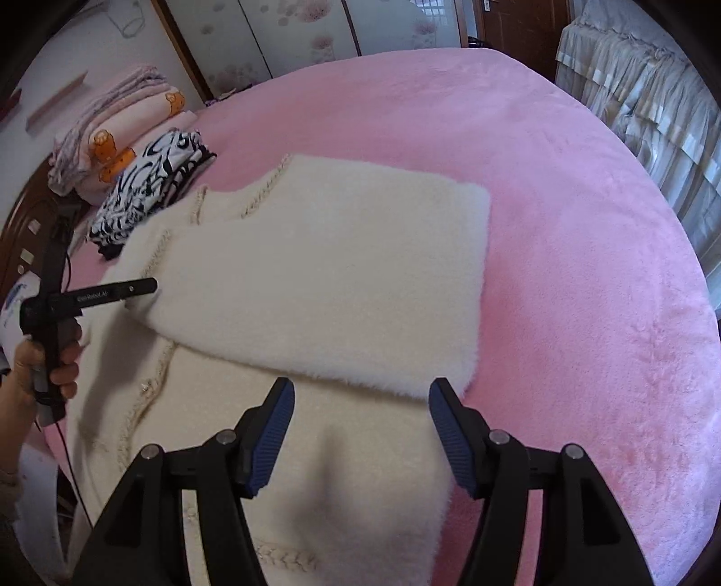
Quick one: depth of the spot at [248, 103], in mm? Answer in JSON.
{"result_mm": 764}
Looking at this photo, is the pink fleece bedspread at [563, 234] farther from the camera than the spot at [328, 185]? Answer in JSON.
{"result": false}
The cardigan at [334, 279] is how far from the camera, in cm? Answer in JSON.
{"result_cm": 20.9}
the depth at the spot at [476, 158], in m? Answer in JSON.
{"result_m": 0.256}
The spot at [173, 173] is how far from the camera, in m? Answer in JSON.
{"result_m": 0.387}
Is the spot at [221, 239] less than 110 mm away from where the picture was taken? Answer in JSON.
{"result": false}
